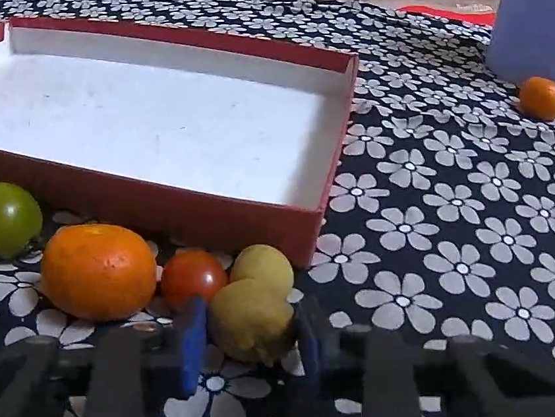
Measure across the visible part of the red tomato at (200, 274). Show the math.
Real size ~ 2.5 cm
Opposite edges: (160, 286), (223, 268)
Size in pixels = sqrt((223 - 160)**2 + (286 - 268)**2) = 66 px
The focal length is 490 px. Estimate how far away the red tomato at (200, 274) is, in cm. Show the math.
Depth = focal length * real size / size in pixels = 490 * 2.5 / 66 = 18.6 cm
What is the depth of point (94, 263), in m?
0.169
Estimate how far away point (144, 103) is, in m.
0.340
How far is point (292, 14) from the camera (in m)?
0.579
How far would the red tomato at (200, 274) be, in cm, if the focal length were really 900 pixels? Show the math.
Depth = focal length * real size / size in pixels = 900 * 2.5 / 66 = 34.1 cm
